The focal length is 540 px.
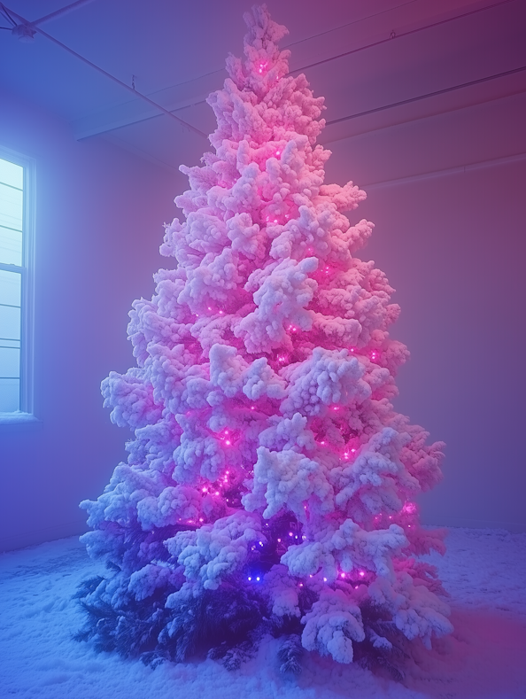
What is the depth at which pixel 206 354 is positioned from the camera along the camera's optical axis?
286 cm

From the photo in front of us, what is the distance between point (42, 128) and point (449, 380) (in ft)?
15.2

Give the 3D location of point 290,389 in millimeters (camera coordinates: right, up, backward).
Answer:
(128, -188, -2563)

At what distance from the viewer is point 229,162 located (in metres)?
3.00

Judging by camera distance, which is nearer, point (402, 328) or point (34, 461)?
point (34, 461)

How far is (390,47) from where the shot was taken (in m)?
3.80

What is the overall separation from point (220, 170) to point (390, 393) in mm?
1553

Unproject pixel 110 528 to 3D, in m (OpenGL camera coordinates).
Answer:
(-0.83, -0.97, -2.96)

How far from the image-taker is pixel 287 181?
284 centimetres

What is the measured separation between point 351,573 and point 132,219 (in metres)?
4.27

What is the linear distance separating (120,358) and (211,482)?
9.55 ft

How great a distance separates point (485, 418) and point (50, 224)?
4.56 metres

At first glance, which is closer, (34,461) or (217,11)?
(217,11)

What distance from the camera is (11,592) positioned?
352cm

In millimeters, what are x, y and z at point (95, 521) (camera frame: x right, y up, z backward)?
(-892, -913, -2890)

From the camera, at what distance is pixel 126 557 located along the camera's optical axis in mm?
2878

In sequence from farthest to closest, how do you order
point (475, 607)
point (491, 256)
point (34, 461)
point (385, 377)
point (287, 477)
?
1. point (491, 256)
2. point (34, 461)
3. point (475, 607)
4. point (385, 377)
5. point (287, 477)

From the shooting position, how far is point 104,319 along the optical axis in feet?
17.4

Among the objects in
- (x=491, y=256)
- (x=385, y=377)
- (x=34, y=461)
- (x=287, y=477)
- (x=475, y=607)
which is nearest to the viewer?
(x=287, y=477)

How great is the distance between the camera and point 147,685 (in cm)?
238

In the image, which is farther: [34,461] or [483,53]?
[34,461]

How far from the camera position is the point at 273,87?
10.0 feet

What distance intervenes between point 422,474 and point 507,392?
9.88 ft
